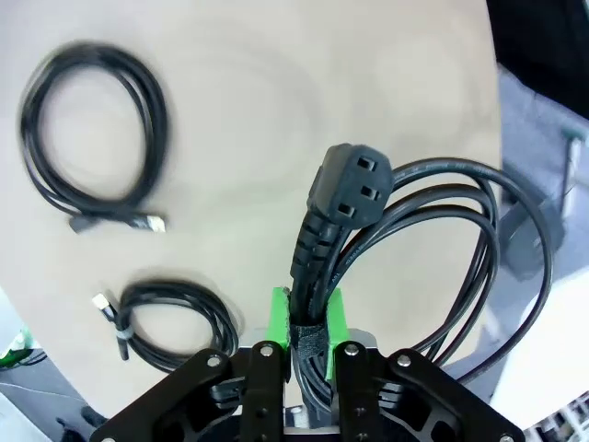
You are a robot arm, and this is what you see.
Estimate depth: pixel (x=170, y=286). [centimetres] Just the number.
30.0
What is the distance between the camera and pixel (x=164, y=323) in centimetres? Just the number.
33.5
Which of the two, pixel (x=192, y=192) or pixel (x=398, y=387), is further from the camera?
pixel (x=192, y=192)
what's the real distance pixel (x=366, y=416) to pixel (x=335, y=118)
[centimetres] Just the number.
22.7
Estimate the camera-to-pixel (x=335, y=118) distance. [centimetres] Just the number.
25.5
